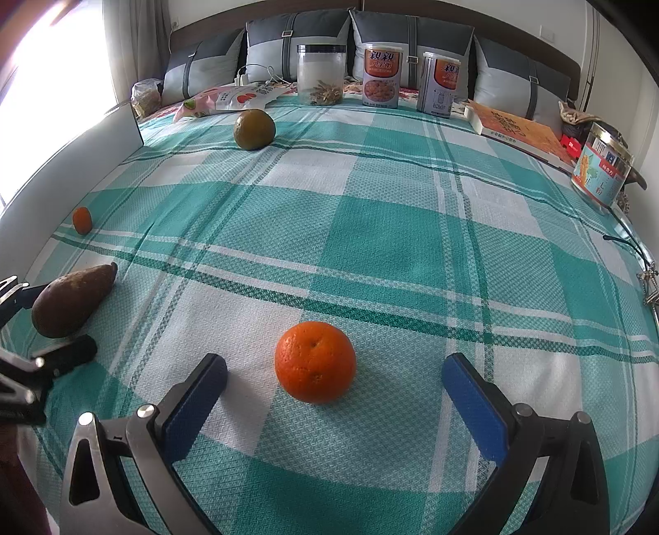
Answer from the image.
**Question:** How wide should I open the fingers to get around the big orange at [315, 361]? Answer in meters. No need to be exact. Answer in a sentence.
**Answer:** The real width of the big orange at [315, 361] is roughly 0.03 metres.

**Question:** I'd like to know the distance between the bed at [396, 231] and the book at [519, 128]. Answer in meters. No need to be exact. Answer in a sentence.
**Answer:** The real-world distance between the bed at [396, 231] and the book at [519, 128] is approximately 0.42 metres.

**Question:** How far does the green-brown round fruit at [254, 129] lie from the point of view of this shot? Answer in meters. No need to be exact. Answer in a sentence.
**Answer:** Judging by eye, the green-brown round fruit at [254, 129] is 0.22 metres from the camera.

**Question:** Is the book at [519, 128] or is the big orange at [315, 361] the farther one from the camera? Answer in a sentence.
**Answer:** From the camera's viewpoint, the farther of the book at [519, 128] and the big orange at [315, 361] is the book.

